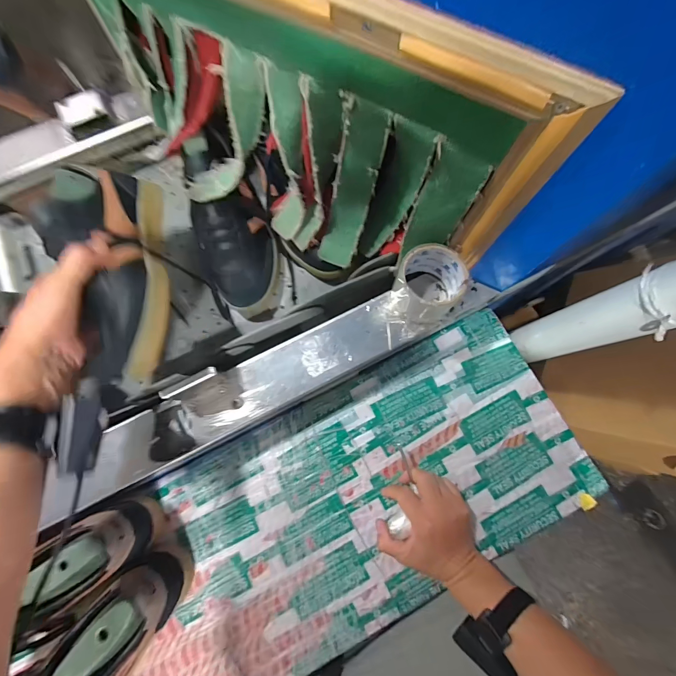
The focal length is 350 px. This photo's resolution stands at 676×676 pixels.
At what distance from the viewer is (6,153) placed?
0.576m

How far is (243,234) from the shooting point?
499 millimetres

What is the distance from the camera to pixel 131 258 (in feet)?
1.236

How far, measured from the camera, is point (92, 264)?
0.351 m

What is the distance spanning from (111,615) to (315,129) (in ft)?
1.907

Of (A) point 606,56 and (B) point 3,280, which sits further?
(B) point 3,280

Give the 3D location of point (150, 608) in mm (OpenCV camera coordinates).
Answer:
(-212, 305, 394)

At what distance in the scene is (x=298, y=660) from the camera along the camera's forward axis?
1.510 feet

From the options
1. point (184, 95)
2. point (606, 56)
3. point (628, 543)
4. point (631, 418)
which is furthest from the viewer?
point (628, 543)

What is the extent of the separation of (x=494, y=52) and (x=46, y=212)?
1.472 ft

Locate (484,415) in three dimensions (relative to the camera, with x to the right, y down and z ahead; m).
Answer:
(0.226, 0.120, 0.538)

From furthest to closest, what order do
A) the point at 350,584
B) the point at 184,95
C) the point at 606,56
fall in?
the point at 350,584 → the point at 184,95 → the point at 606,56

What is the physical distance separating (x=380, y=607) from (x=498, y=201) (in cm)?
53.2

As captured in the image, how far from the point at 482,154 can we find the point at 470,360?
1.063 ft

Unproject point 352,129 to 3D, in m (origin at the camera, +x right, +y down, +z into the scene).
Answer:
(0.015, -0.217, 0.363)

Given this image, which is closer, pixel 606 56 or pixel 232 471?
pixel 606 56

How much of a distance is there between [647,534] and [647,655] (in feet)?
1.123

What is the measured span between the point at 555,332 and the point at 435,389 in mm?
190

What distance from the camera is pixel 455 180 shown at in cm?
36.4

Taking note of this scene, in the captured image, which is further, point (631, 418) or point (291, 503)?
point (631, 418)

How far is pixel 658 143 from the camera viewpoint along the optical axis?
0.301 meters

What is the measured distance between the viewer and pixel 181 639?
1.532 feet

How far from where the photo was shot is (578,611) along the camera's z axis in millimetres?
1095
